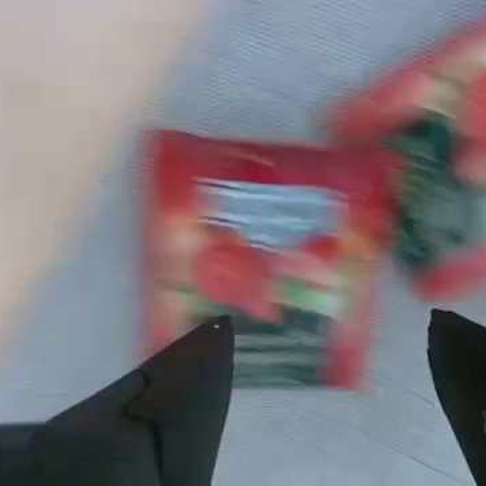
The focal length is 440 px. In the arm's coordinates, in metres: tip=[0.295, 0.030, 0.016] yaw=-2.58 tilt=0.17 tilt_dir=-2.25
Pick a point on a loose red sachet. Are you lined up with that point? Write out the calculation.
Loose red sachet: pixel (255, 276)
Where the gripper would land: (312, 295)
Error right in the image ≈ -0.016 m
Error up in the image ≈ 0.008 m
Image right, in the arm's axes = (cos(yaw), sin(yaw)) = (cos(-2.58), sin(-2.58)) = (-0.846, -0.533)
Image up, in the arm's axes = (-sin(yaw), cos(yaw)) = (0.533, -0.846)
Move = error right × image right + error up × image up = -0.016 × (-0.846, -0.533) + 0.008 × (0.533, -0.846) = (0.018, 0.002) m
New position = tip + move = (0.295, 0.030) + (0.018, 0.002) = (0.313, 0.032) m
Distance to move = √(0.018² + 0.002²) = 0.018 m
Lined up (within 0.02 m)? 0.018 < 0.02, so yes
